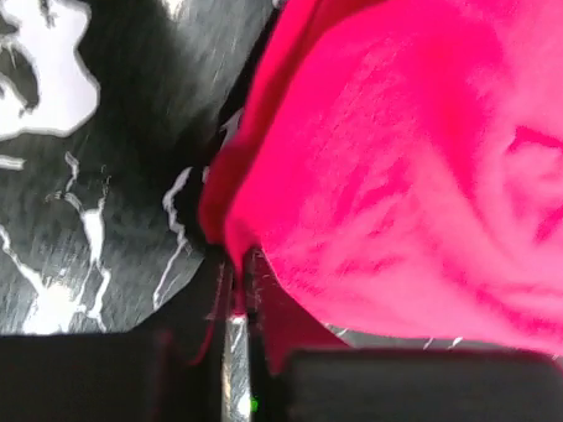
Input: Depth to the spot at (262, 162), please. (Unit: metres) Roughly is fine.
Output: Relative to the camera, the spot at (262, 162) sits at a depth of 0.13 m.
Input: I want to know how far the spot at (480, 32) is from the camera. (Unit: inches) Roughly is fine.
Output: From where the picture was taken, the spot at (480, 32) is about 5 in away.
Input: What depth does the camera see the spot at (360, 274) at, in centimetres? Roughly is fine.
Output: The range from the camera to the spot at (360, 274) is 17 cm.
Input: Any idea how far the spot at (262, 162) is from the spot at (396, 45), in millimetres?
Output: The distance separating the spot at (262, 162) and the spot at (396, 45) is roughly 47 mm.
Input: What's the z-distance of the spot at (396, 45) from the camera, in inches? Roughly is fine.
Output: The spot at (396, 45) has a depth from the camera of 5 in.
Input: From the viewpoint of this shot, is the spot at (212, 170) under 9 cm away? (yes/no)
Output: No.
